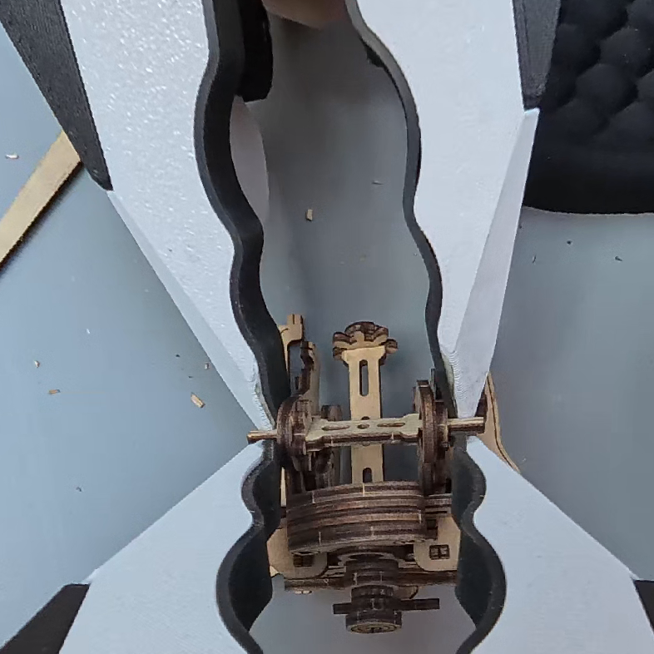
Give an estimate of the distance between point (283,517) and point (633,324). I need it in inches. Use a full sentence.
The direct distance between point (283,517) and point (633,324) works out to 6.0 inches.
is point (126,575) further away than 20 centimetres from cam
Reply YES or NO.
NO.
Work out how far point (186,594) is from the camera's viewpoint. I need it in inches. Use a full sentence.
In this image, the depth of point (186,594) is roughly 3.4 inches.
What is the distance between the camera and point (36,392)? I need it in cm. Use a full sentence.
The range from the camera to point (36,392) is 19.0 centimetres.
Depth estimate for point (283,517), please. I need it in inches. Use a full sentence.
The range from the camera to point (283,517) is 5.6 inches.
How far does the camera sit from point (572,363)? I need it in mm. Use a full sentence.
The distance between the lens and point (572,363) is 224 millimetres.
